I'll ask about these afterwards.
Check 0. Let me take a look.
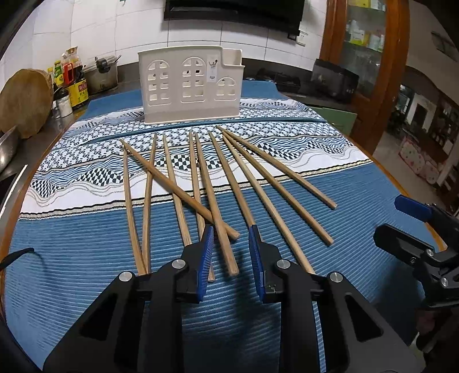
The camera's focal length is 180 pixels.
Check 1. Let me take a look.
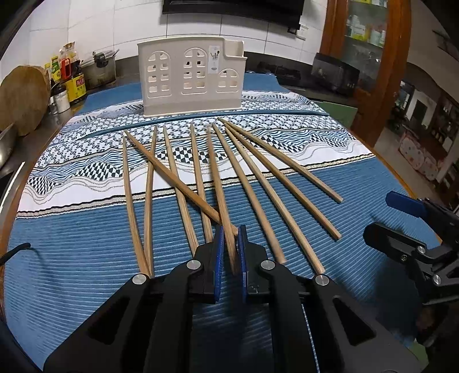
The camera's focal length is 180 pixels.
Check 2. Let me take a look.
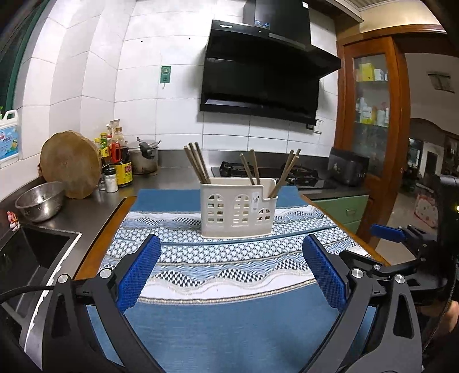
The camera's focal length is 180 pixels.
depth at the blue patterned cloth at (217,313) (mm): 240
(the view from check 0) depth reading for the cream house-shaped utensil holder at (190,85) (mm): 267
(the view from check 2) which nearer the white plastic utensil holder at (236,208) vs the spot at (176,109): white plastic utensil holder at (236,208)
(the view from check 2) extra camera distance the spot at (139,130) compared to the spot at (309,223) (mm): 531
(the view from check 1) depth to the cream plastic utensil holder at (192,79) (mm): 256
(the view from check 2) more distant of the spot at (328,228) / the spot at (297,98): spot at (297,98)
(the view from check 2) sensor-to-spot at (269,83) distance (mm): 1051
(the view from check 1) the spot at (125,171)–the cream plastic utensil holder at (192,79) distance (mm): 188
